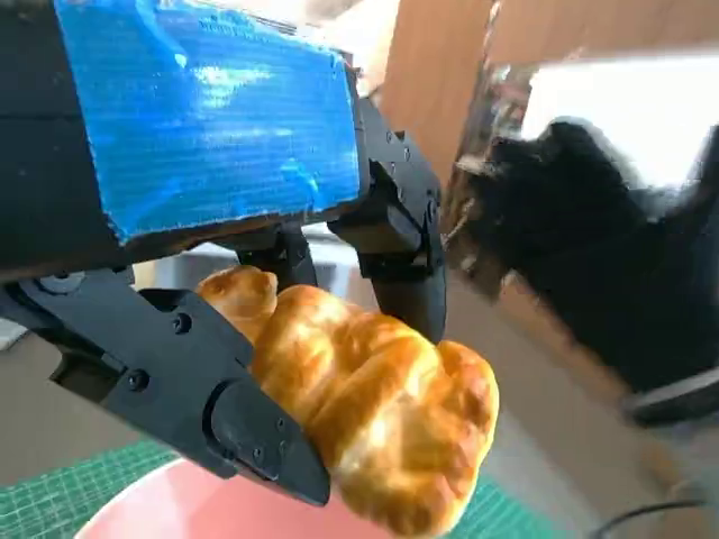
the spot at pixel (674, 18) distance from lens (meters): 1.835
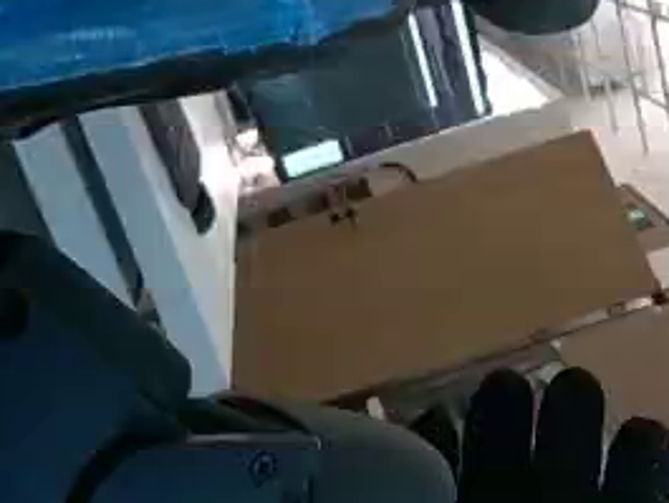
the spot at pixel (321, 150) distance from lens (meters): 1.328
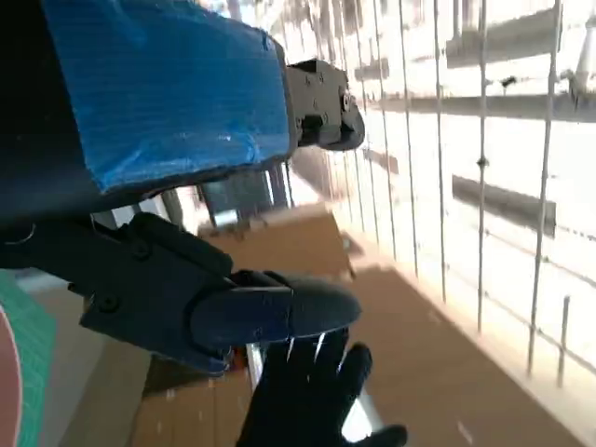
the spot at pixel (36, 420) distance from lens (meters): 0.417
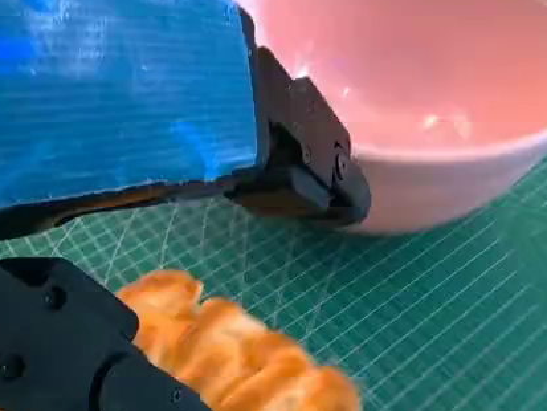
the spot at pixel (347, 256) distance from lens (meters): 0.274
